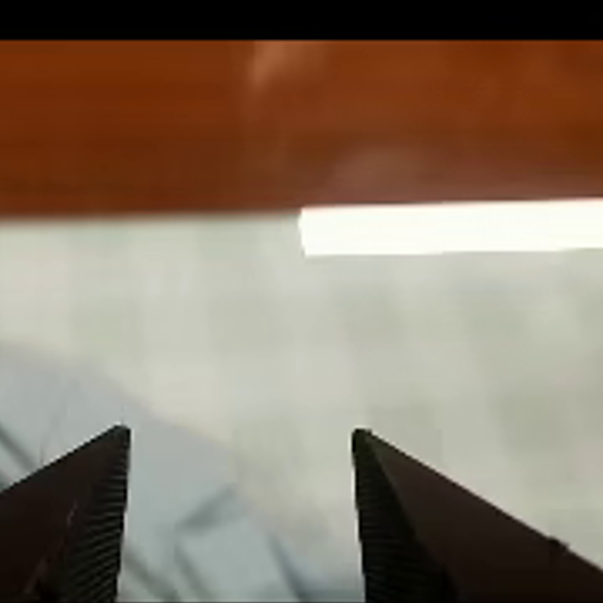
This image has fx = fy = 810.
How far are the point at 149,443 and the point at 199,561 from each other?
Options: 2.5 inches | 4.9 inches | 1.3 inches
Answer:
2.5 inches
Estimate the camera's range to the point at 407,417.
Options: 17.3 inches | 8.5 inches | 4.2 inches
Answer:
17.3 inches
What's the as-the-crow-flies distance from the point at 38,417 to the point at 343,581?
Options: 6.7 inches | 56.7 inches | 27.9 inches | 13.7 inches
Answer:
6.7 inches
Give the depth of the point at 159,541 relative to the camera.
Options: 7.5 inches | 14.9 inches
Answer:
14.9 inches
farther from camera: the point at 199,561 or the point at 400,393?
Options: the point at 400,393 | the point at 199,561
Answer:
the point at 400,393
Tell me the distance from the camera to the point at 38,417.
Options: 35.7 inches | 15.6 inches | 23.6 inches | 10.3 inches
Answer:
15.6 inches
